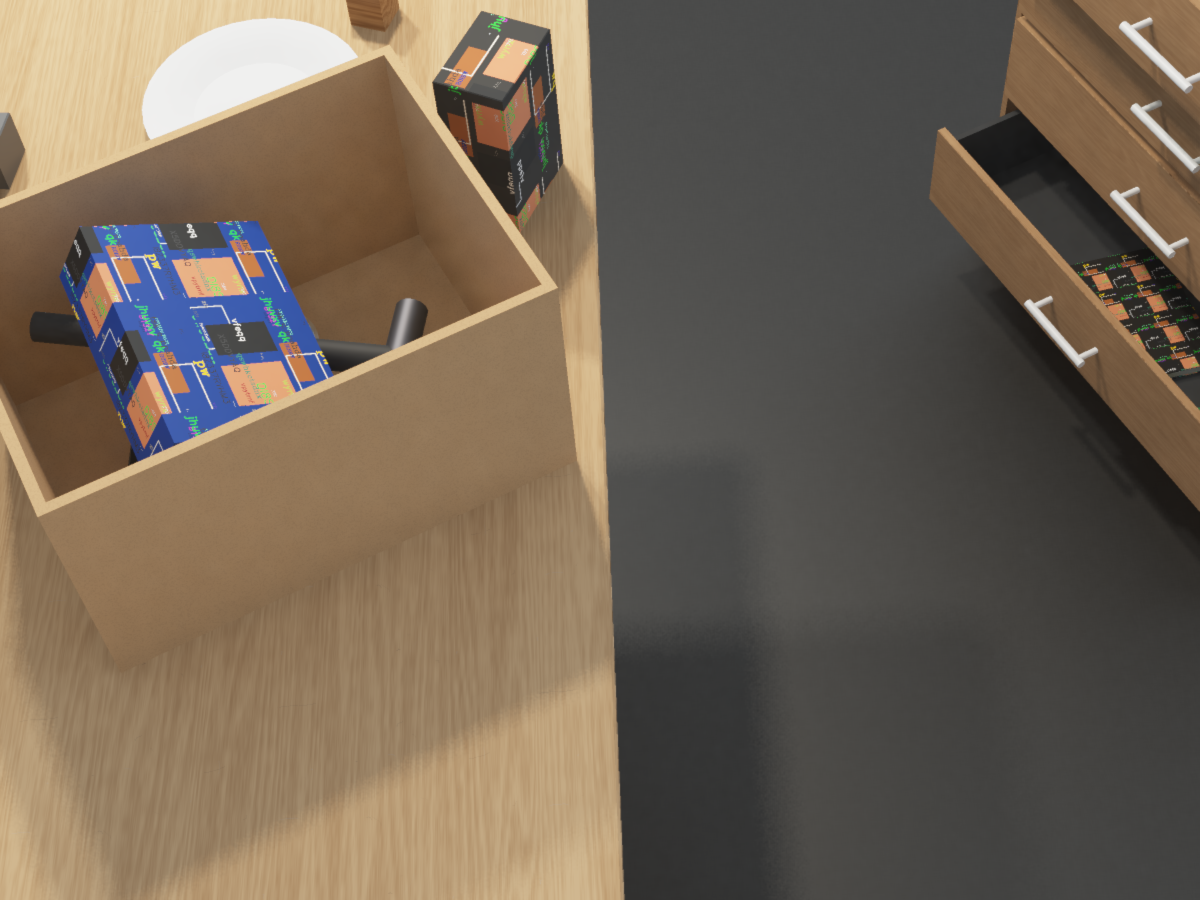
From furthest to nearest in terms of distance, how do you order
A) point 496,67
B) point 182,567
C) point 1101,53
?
point 1101,53
point 496,67
point 182,567

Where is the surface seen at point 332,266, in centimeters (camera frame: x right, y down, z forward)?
(-23.8, -16.3, 169.9)

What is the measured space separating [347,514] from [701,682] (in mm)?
1069

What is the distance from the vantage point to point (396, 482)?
4.832ft

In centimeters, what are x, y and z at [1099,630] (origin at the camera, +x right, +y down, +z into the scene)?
(64.7, 23.4, 247.2)

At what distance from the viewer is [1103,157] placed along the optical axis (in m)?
2.443

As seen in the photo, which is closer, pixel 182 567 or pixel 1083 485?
pixel 182 567

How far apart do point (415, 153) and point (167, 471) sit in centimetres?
40.1

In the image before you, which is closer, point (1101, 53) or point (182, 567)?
point (182, 567)

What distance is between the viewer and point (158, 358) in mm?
1392

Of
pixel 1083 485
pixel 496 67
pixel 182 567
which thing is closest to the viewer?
pixel 182 567

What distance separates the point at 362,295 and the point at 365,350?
0.194m

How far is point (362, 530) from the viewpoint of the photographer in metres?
1.498

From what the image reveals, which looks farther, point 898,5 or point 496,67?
point 898,5

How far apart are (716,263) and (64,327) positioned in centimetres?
148.9

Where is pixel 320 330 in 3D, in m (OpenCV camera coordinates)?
(-0.244, -0.104, 1.665)

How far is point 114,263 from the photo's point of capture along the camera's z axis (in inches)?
56.26

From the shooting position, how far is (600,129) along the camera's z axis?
3.045 meters

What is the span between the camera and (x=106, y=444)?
160.5 cm

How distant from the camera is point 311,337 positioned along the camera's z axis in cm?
147.7

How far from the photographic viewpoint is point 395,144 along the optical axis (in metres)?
1.627

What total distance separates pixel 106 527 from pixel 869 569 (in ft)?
4.583

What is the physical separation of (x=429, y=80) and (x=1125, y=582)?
47.61 inches
